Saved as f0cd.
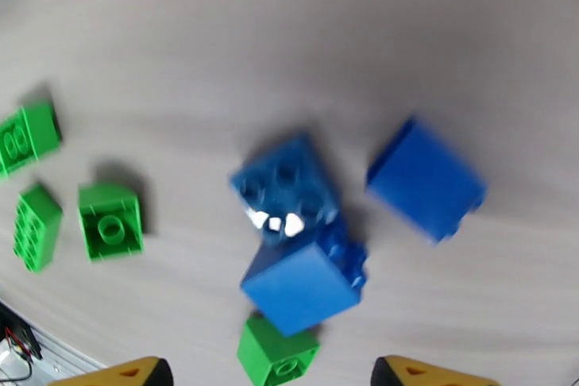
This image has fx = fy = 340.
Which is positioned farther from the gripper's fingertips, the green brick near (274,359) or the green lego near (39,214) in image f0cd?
green lego
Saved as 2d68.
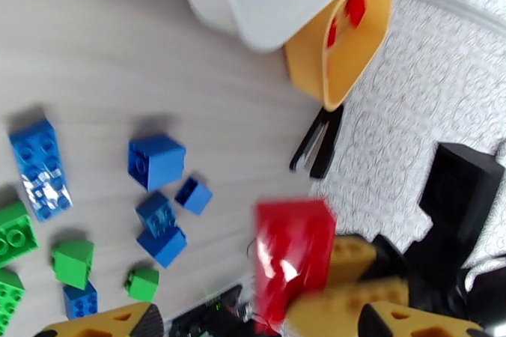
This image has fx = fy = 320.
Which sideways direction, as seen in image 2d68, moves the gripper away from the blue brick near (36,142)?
right
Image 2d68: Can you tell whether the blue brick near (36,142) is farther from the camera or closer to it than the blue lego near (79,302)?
closer
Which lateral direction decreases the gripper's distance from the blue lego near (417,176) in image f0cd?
right
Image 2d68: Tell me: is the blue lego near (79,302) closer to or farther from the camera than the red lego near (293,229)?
farther
